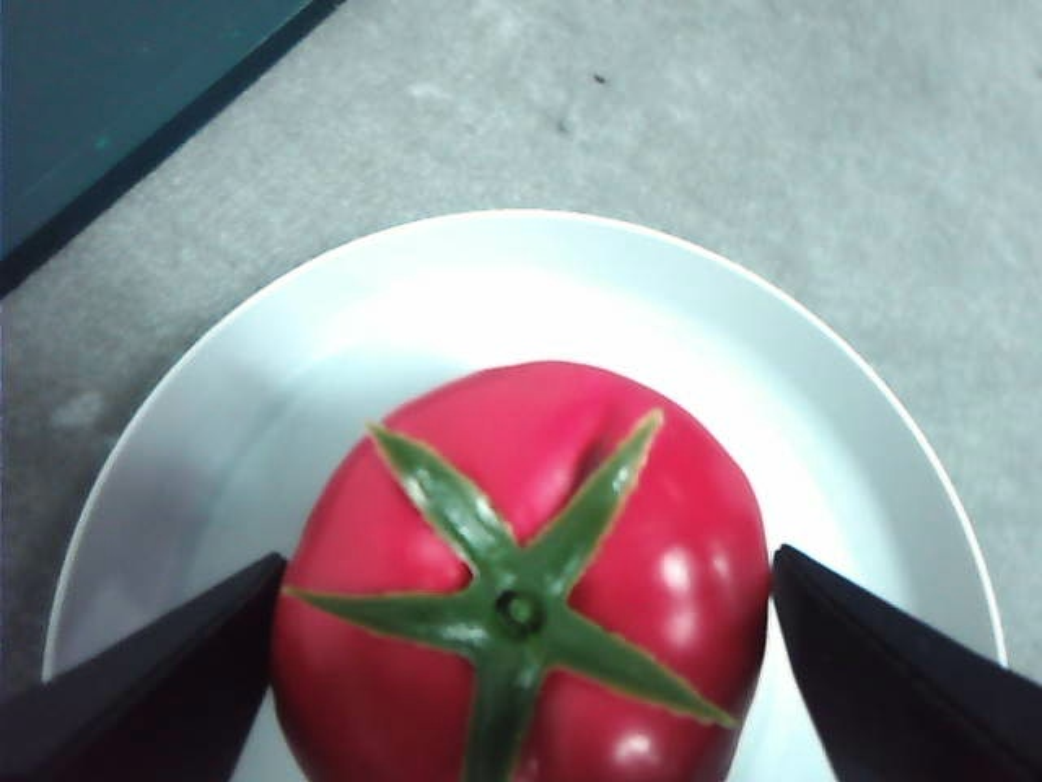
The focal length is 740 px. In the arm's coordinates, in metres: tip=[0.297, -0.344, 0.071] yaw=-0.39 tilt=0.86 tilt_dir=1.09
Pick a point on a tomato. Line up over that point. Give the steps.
Tomato: pixel (559, 628)
Spot straight below the gripper: (539, 569)
Offset right in the image ≈ -0.001 m
Offset up in the image ≈ -0.014 m
Image right, in the arm's axes = (cos(yaw), sin(yaw)) = (cos(-0.39), sin(-0.39)) = (0.925, -0.380)
Image up, in the arm's axes = (-sin(yaw), cos(yaw)) = (0.380, 0.925)
Move = offset right · image right + offset up · image up = -0.001 · (0.925, -0.380) + (-0.014) · (0.380, 0.925) = (-0.006, -0.013) m
New position = tip + move = (0.297, -0.344) + (-0.006, -0.013) = (0.291, -0.357) m
Distance to move = √((-0.006)² + (-0.013)²) = 0.014 m
Already lined up (within 0.02 m)? 0.014 < 0.02, so yes
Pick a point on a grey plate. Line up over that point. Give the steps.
Grey plate: pixel (212, 479)
Spot straight below the gripper: (539, 569)
Offset right in the image ≈ -0.067 m
Offset up in the image ≈ 0.026 m
Image right, in the arm's axes = (cos(yaw), sin(yaw)) = (cos(-0.39), sin(-0.39)) = (0.925, -0.380)
Image up, in the arm's axes = (-sin(yaw), cos(yaw)) = (0.380, 0.925)
Move = offset right · image right + offset up · image up = -0.067 · (0.925, -0.380) + 0.026 · (0.380, 0.925) = (-0.052, 0.050) m
New position = tip + move = (0.297, -0.344) + (-0.052, 0.050) = (0.245, -0.294) m
Distance to move = √((-0.052)² + 0.050²) = 0.072 m
Already lined up (within 0.02 m)? 0.072 ≥ 0.02, so no
